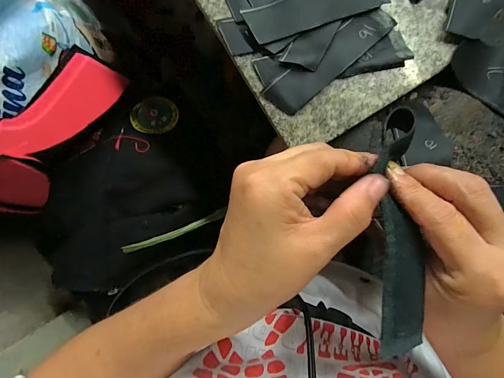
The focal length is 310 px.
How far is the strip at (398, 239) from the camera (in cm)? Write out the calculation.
Endpoints: (393, 135), (403, 355)
Physical size: about 13.0 cm
Apparent size = sqrt((403 - 393)^2 + (355 - 135)^2) = 220 px
Distance = focal length * physical size / apparent size = 310 * 13.0 / 220 = 18.3 cm
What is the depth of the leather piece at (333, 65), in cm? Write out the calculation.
Endpoints: (274, 106), (383, 11)
Physical size: about 11.9 cm
Apparent size = sqrt((383 - 274)^2 + (106 - 11)^2) = 145 px
Distance = focal length * physical size / apparent size = 310 * 11.9 / 145 = 25.4 cm
